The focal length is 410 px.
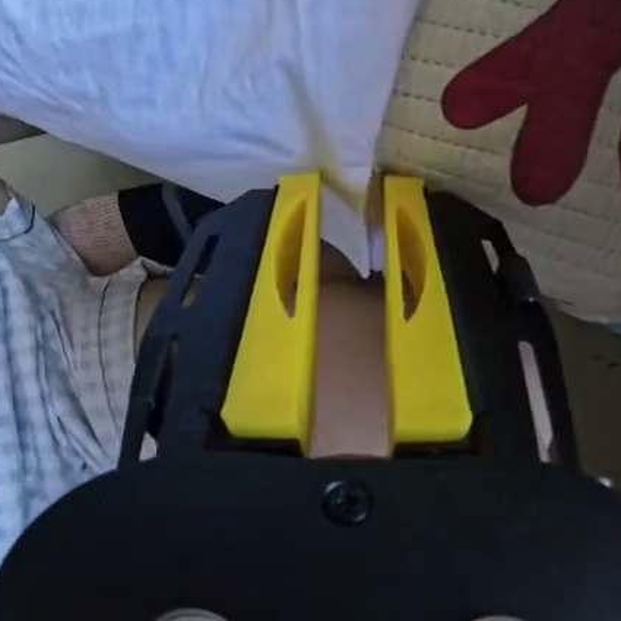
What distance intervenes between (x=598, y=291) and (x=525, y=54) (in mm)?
109

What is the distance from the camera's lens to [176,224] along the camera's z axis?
1.434 feet

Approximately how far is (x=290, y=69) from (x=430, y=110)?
5.5 centimetres

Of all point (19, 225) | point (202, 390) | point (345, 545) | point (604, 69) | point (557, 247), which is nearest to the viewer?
point (345, 545)

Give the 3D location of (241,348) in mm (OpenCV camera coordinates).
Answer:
(-13, 7, 77)

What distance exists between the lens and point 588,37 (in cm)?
9.4

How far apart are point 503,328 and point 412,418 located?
0.026 meters

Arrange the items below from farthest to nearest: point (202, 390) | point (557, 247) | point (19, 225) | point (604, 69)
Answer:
point (19, 225)
point (557, 247)
point (604, 69)
point (202, 390)

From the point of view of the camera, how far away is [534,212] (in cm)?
13.5

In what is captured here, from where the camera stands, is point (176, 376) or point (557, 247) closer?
point (176, 376)

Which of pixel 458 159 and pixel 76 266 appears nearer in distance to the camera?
pixel 458 159

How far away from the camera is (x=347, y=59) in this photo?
0.124m

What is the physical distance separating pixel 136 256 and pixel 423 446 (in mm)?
456

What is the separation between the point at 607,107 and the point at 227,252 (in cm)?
13.0

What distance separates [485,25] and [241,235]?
0.344ft

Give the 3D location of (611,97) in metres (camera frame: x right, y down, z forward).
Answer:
(0.102, -0.065, 0.101)

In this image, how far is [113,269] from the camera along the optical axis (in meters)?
0.488

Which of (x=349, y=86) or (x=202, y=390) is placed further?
(x=349, y=86)

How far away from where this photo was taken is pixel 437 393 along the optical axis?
6.9cm

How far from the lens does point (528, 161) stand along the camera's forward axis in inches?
4.85

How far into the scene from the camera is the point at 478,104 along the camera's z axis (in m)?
0.118

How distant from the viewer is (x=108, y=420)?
305mm

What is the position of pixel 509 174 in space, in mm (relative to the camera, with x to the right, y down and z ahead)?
(71, -45, 129)
